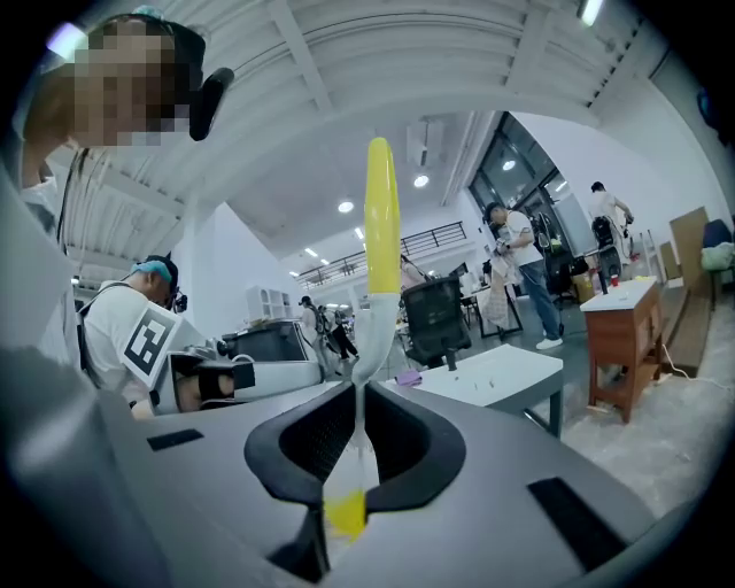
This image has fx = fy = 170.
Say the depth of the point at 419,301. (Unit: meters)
About 1.25 m
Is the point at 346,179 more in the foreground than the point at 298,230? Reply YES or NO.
YES
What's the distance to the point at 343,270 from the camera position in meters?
About 6.92 m
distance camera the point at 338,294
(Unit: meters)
About 6.65 m
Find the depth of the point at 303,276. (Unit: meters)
About 6.94 m
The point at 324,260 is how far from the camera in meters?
About 7.01 m
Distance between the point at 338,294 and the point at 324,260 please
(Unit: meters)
About 1.61 m
